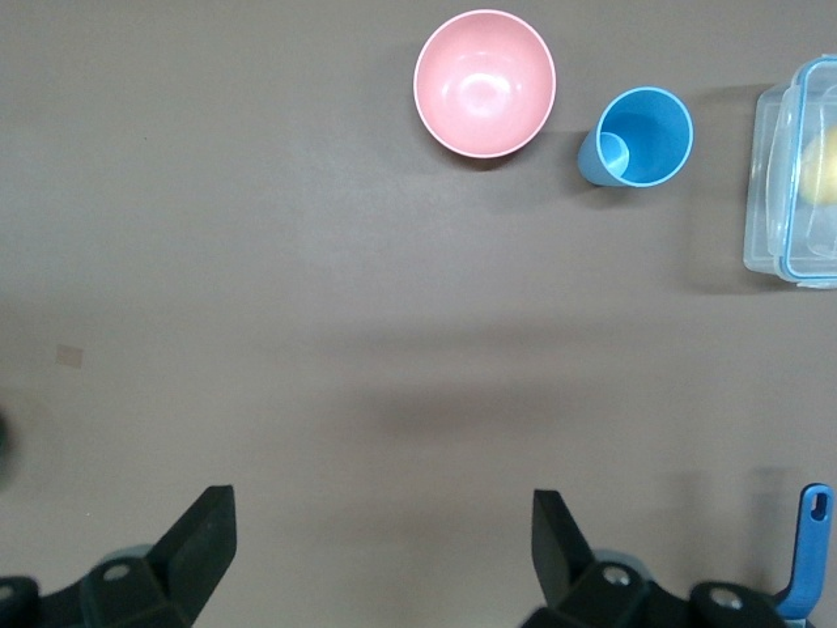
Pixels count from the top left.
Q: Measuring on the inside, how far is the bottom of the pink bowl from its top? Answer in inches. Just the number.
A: 1.5
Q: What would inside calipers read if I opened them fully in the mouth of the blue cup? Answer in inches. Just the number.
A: 3.0
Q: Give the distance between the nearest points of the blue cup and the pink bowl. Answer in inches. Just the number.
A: 1.6
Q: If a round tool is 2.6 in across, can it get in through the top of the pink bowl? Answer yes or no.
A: Yes
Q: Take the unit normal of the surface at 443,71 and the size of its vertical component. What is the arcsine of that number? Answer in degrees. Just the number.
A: 51
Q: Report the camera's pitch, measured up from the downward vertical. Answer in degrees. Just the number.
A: 7
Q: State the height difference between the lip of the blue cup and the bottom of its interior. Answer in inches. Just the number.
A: 3.9
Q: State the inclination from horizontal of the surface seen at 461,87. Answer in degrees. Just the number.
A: 16
